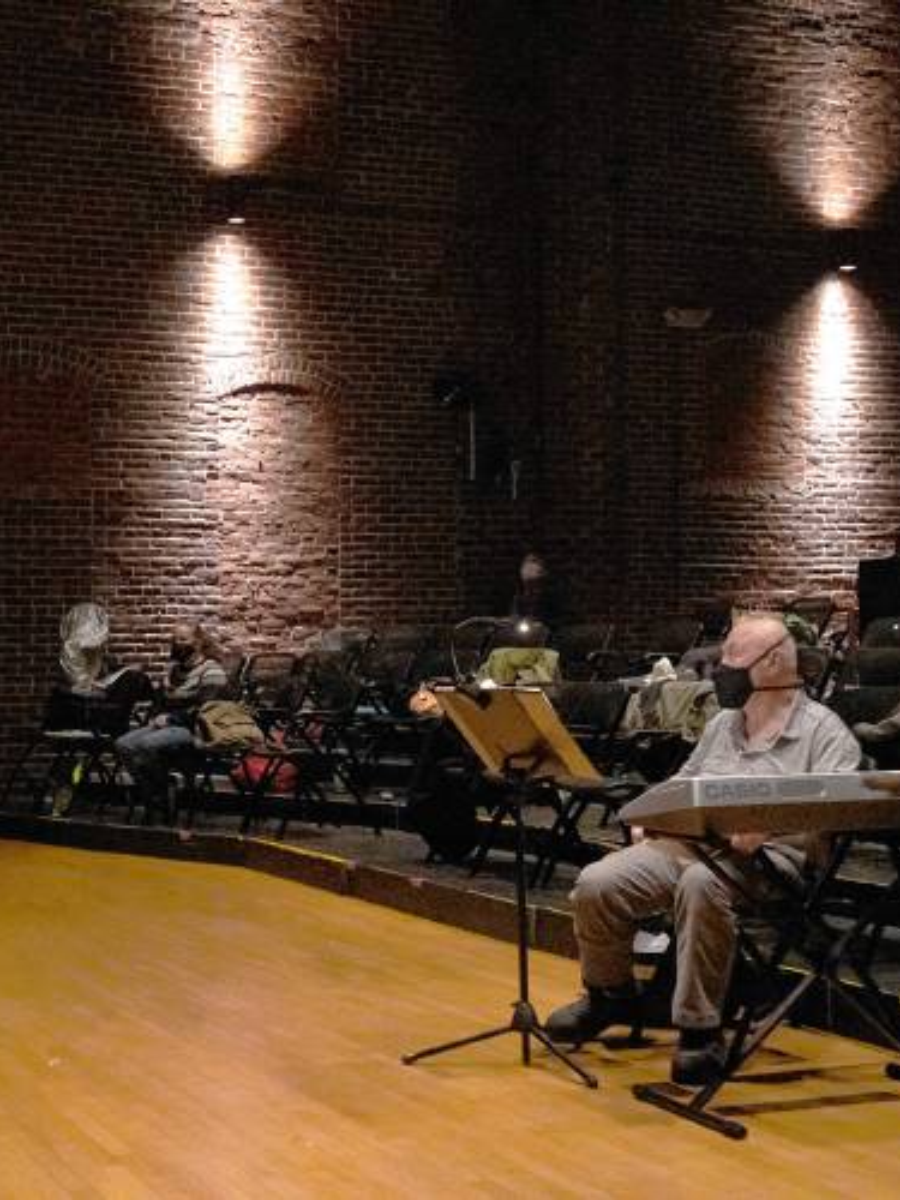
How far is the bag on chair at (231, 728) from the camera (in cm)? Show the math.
Edge pixels: (197, 733), (264, 733)
Real span: about 33.9 cm
Apparent span = 264 - 197 = 67 px
Focal length: about 1660 px
Depth = focal length * real span / apparent span = 1660 * 33.9 / 67 = 839.9 cm
